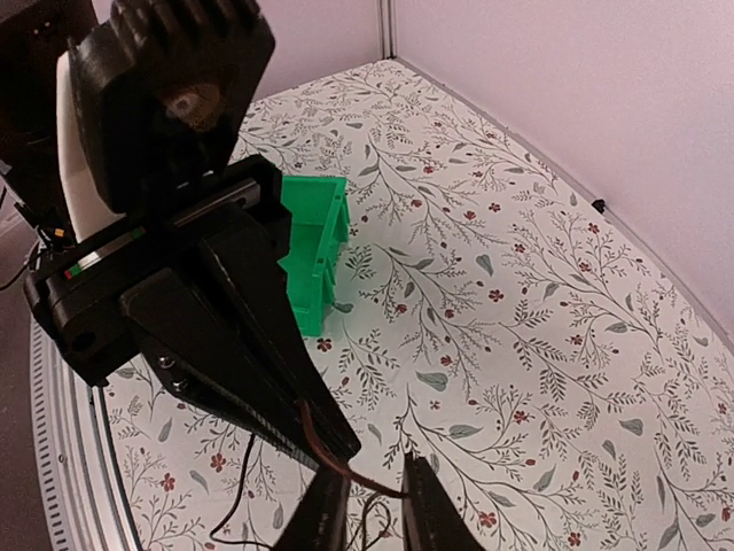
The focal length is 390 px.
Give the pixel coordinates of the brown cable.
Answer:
(368, 482)

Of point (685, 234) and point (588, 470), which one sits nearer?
point (588, 470)

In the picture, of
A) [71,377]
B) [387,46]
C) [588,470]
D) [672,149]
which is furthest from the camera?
[387,46]

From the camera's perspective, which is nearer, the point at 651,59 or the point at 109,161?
the point at 109,161

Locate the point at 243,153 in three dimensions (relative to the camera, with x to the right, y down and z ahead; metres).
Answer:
(-0.214, -0.205, 0.627)

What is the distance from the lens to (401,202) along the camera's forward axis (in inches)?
20.76

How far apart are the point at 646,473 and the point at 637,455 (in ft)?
0.08

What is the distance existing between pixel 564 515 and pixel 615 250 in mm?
343

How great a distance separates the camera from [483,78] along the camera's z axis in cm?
63.4

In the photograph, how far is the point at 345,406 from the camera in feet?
1.22

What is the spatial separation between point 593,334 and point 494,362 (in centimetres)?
12.6

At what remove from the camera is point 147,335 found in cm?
9.7

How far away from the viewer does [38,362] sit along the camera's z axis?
410 mm

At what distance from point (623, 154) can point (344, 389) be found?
1.566ft

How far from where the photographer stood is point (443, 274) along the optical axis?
454 millimetres

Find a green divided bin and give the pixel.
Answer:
[312, 246]

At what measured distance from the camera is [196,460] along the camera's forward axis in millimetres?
342

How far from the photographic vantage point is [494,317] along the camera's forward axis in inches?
16.40

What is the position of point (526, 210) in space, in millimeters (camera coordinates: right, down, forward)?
(218, -86, 505)
